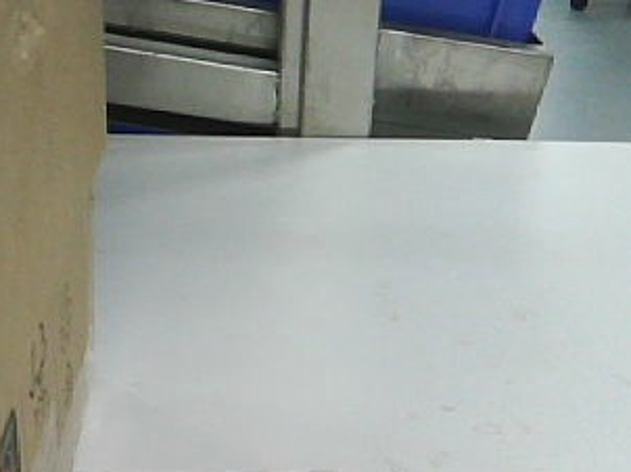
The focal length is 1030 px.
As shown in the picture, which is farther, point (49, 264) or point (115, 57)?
point (115, 57)

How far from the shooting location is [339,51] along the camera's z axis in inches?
27.61

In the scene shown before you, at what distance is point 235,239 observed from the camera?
1.873 feet

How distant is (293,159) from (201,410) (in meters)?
0.273

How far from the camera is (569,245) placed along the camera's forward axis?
0.587 meters

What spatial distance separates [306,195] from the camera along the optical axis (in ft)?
2.053

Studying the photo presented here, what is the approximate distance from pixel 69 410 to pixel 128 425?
68mm

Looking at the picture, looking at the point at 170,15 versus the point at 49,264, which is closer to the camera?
the point at 49,264

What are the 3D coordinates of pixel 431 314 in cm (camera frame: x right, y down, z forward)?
(5.6, 3.8, 51.3)

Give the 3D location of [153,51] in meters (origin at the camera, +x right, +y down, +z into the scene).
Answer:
(-0.110, -0.126, 0.700)

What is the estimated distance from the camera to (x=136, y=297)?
508 millimetres

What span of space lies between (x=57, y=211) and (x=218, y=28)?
45.1 centimetres

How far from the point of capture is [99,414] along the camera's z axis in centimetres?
42.3

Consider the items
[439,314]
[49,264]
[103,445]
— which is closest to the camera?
[49,264]

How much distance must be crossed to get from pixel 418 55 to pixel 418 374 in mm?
342

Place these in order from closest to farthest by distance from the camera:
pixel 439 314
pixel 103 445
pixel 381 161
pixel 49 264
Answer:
pixel 49 264 < pixel 103 445 < pixel 439 314 < pixel 381 161

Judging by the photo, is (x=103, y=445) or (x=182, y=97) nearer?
(x=103, y=445)

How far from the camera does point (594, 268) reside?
565 mm

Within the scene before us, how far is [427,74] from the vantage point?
0.757 meters

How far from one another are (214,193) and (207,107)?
0.108m

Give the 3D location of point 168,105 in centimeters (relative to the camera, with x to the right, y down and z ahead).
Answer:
(-10.1, -9.0, 70.8)

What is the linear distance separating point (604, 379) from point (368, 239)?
0.515 feet

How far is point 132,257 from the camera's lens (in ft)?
1.784
